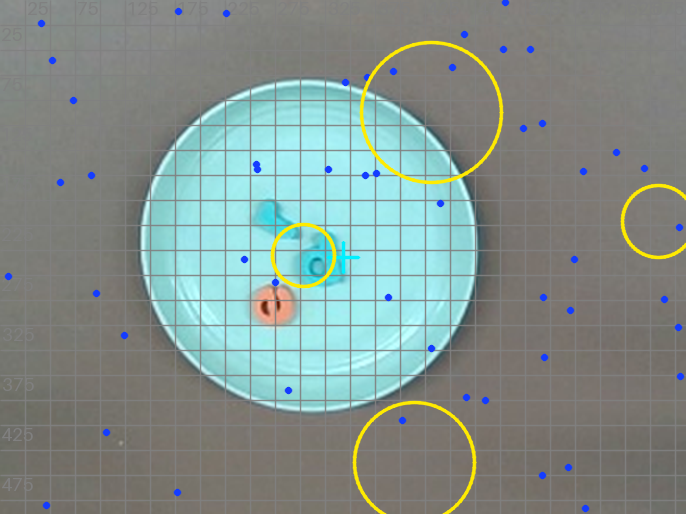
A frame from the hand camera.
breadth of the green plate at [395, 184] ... 20.0 centimetres.
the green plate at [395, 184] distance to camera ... 54.7 centimetres.
